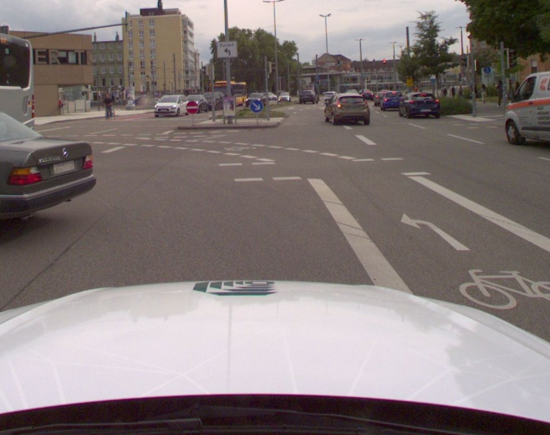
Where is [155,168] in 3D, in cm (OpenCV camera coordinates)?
(-245, -97, 1006)

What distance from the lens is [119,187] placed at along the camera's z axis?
26.7 feet

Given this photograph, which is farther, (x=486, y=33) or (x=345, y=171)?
(x=486, y=33)

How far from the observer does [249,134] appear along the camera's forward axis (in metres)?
18.2

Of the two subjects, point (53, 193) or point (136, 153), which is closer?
point (53, 193)

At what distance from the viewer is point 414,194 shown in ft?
25.2

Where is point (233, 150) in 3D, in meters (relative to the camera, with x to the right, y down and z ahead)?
(-1.14, -1.76, 13.32)

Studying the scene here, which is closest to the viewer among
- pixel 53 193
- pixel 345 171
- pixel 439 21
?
pixel 53 193

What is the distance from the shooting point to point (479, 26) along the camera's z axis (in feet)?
100

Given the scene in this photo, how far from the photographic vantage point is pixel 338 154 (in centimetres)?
1227

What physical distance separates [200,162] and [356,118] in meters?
12.6

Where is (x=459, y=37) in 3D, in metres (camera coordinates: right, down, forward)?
(12.57, -12.07, 33.48)

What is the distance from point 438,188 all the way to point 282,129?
12551 mm

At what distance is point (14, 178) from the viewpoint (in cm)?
473

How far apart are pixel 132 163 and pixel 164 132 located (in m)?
9.49

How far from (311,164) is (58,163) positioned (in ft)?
21.0

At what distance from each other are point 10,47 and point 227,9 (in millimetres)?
11924

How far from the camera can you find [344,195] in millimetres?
7615

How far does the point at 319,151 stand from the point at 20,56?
843cm

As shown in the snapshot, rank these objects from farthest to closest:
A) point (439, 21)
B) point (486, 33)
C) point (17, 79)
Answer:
point (439, 21)
point (486, 33)
point (17, 79)

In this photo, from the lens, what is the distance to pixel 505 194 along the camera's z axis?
7.63m

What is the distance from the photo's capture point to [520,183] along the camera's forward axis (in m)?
8.49

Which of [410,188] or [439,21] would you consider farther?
[439,21]
